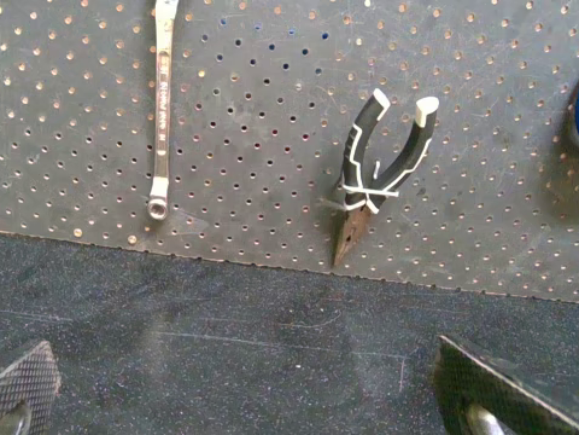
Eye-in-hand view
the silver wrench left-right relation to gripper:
Left.
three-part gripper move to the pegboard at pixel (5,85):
197 mm to the left, 31 mm up and 259 mm forward.
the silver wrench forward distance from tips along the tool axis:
257 mm.
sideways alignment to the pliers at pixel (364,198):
99 mm to the right.
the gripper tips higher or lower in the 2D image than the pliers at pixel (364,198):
Lower.
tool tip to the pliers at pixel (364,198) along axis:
223 mm.
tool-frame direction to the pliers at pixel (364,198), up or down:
Down.
